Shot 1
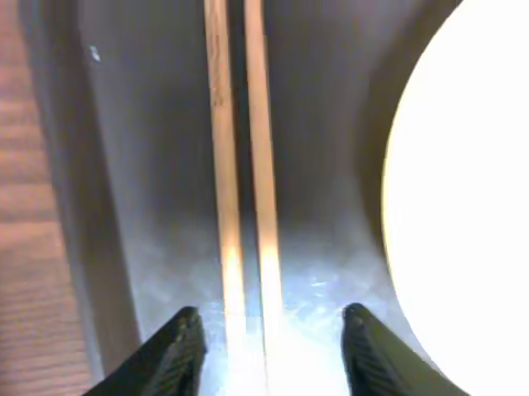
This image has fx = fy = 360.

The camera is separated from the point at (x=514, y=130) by 136 mm.
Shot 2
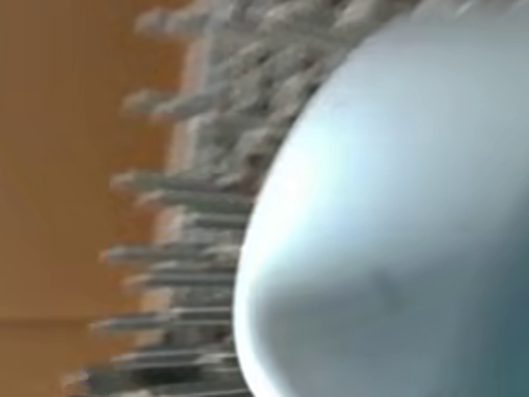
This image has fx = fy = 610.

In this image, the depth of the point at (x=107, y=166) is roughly 583 mm.
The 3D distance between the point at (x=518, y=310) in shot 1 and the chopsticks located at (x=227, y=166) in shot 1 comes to 127 mm.
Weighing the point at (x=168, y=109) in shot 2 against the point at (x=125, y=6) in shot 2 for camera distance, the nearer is the point at (x=168, y=109) in shot 2.
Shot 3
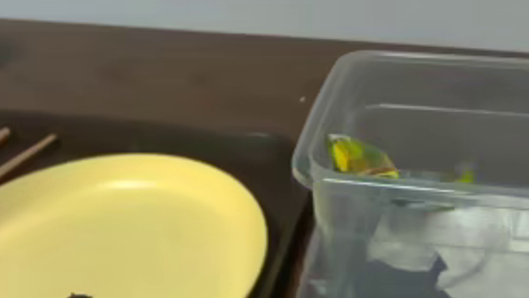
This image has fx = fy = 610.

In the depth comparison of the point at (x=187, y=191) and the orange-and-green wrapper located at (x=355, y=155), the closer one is the orange-and-green wrapper located at (x=355, y=155).
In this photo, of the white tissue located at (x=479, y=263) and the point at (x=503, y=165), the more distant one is the point at (x=503, y=165).
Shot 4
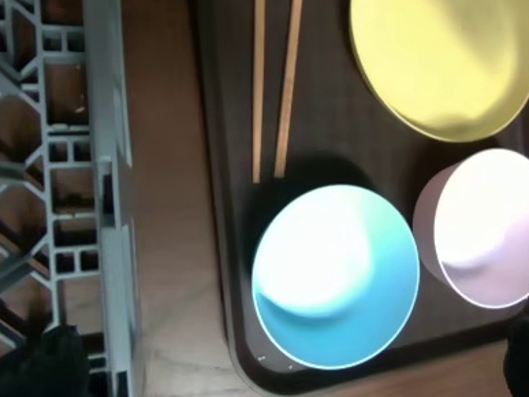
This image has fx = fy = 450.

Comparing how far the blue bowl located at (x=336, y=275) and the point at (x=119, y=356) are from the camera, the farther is the blue bowl located at (x=336, y=275).
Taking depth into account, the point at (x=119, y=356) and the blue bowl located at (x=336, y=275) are 178 mm apart.
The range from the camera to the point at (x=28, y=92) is 272 mm.
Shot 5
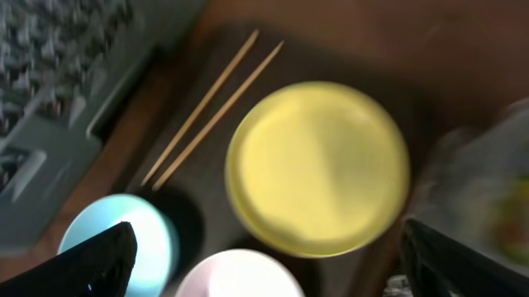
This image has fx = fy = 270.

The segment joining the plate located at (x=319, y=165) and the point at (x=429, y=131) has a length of 132 mm.
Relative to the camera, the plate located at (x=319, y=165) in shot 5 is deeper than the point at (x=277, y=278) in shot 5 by 54 mm.
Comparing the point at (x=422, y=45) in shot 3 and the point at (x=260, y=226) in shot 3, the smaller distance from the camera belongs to the point at (x=260, y=226) in shot 3.
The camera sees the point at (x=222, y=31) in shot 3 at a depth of 657 mm.
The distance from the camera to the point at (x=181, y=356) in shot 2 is 398 mm.
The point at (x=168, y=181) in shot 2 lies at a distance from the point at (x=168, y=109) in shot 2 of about 50 mm.
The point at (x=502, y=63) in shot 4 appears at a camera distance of 374 mm.
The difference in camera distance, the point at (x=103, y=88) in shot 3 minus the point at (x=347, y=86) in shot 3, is 247 mm.
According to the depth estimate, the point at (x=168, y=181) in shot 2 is 430 mm from the camera.
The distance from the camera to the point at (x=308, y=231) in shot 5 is 286 mm.
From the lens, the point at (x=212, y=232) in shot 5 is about 300 mm away.
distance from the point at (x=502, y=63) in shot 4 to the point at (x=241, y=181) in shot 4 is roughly 255 mm
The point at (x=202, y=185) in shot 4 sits 310 mm from the camera.
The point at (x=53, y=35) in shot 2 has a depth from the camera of 533 mm.
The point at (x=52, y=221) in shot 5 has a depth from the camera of 329 mm.
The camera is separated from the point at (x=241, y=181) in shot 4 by 314 mm.
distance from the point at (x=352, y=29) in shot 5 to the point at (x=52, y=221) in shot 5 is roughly 456 mm
